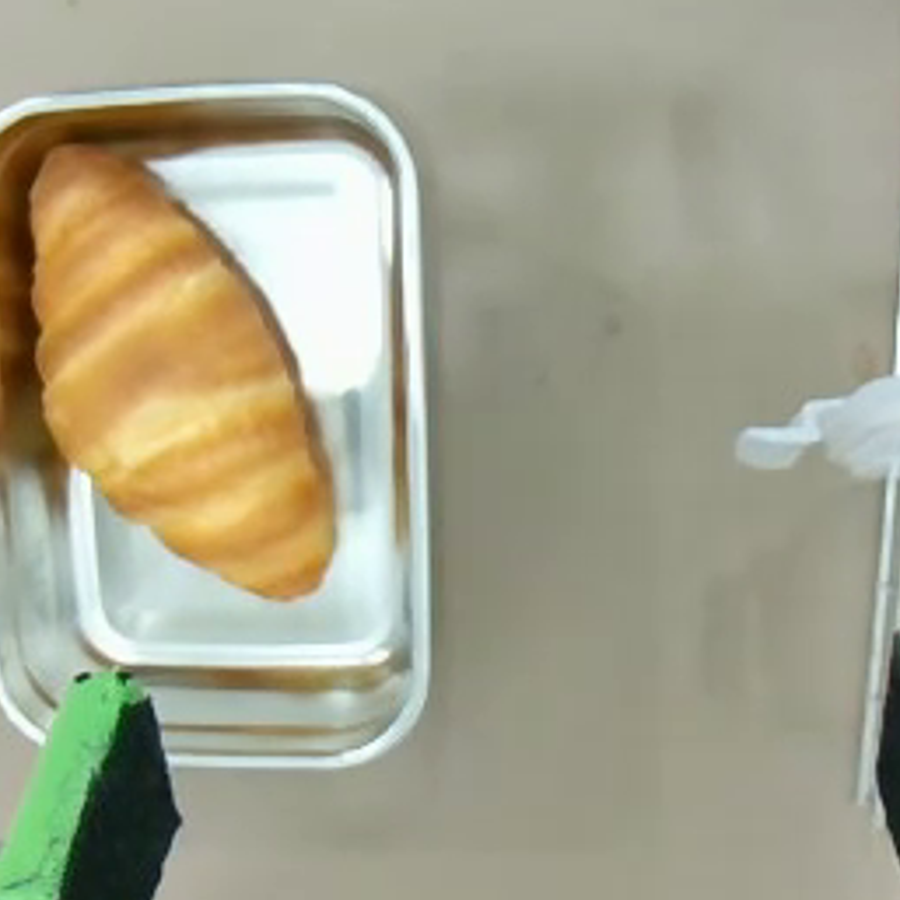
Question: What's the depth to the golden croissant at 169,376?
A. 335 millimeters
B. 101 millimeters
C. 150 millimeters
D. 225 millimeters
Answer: A. 335 millimeters

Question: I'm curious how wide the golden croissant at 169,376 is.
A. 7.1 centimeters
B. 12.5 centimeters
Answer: A. 7.1 centimeters

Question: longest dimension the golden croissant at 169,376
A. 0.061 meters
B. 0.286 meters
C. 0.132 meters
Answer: C. 0.132 meters

